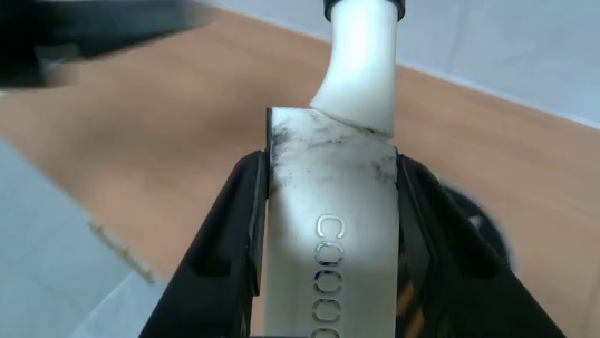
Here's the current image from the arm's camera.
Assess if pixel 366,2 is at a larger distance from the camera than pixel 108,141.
nope
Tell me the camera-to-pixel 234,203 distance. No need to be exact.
10 cm
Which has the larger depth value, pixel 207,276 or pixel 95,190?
pixel 95,190
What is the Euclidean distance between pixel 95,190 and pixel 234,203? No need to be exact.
63 cm
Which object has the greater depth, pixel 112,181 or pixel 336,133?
pixel 112,181
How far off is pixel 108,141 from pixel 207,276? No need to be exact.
73 cm
